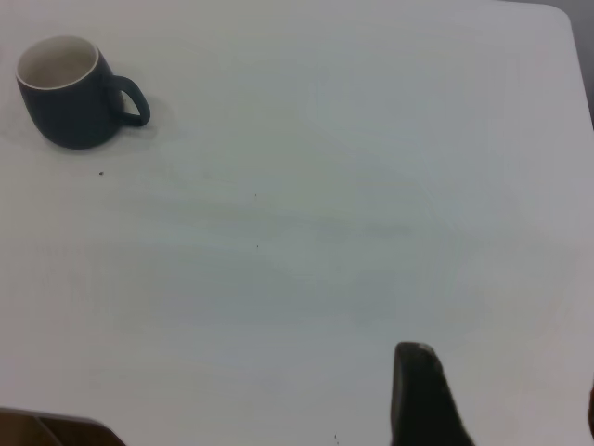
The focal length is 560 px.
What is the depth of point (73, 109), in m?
0.555
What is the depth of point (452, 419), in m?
0.096
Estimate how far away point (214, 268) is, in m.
0.527
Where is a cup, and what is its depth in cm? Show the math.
Position in the image: (71, 92)
Opposite edges: (28, 111), (112, 74)
Apparent span = sqrt((112 - 28)^2 + (111 - 74)^2) = 92 px
Actual span: about 8.9 cm
Distance from the camera = focal length * actual span / apparent span = 560 * 8.9 / 92 = 54.2 cm
